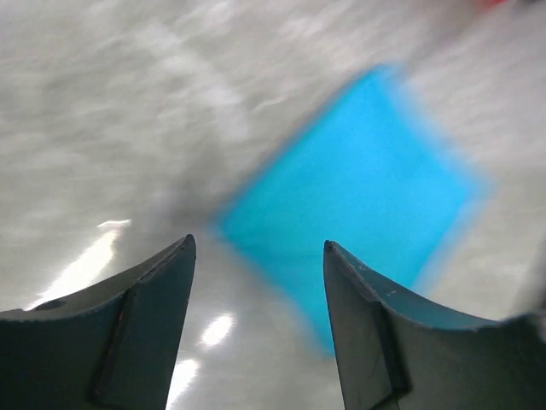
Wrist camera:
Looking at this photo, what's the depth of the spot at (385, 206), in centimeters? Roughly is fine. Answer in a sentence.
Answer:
Relative to the camera, the spot at (385, 206) sits at a depth of 37cm.
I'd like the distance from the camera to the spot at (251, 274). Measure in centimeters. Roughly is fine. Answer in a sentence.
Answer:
The spot at (251, 274) is at a depth of 31cm.
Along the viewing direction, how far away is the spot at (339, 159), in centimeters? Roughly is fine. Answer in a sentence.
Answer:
In this image, the depth of the spot at (339, 159) is roughly 36cm.
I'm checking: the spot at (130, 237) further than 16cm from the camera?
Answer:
yes
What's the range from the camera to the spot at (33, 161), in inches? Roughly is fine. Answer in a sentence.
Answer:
Measured from the camera, the spot at (33, 161) is 10in away.
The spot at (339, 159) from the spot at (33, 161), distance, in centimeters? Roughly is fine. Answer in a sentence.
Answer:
The distance from the spot at (339, 159) to the spot at (33, 161) is 27cm.
